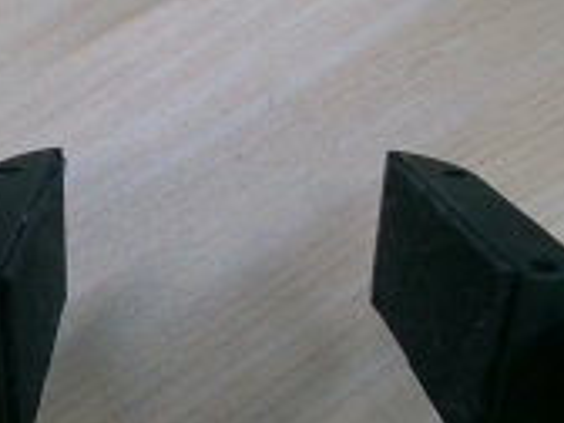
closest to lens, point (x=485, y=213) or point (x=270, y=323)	point (x=485, y=213)
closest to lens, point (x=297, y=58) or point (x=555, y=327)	point (x=555, y=327)
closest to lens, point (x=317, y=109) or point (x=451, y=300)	point (x=451, y=300)
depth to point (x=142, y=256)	12.4 cm
